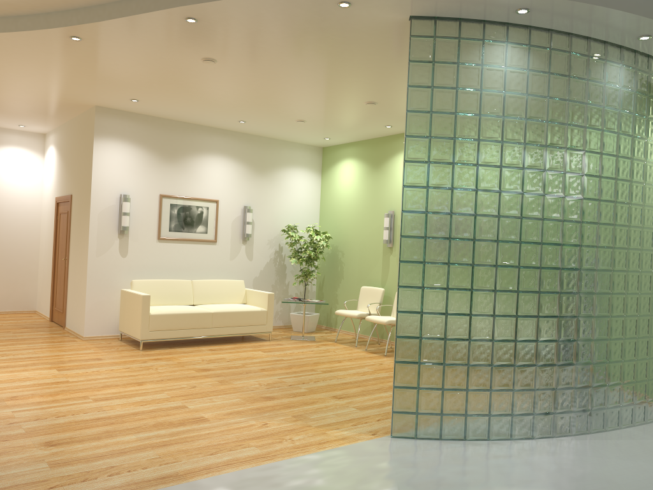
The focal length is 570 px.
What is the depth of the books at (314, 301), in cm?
904.6
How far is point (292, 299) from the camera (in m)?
9.13
